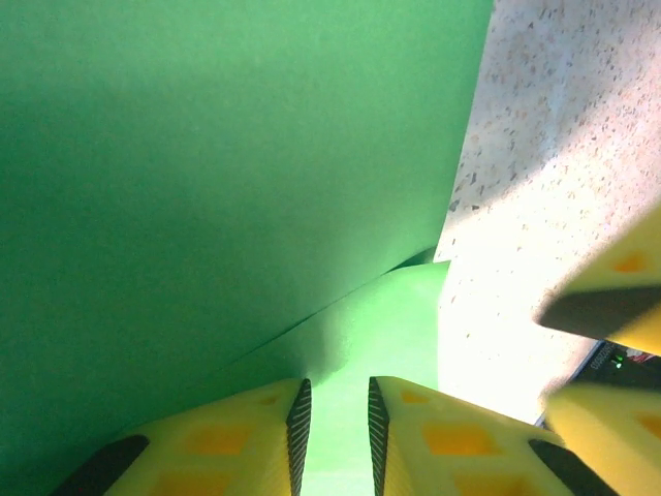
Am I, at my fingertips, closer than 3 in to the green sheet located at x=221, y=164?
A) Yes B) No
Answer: A
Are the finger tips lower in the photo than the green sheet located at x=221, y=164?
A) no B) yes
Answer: B
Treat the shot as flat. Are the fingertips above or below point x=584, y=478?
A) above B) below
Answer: A
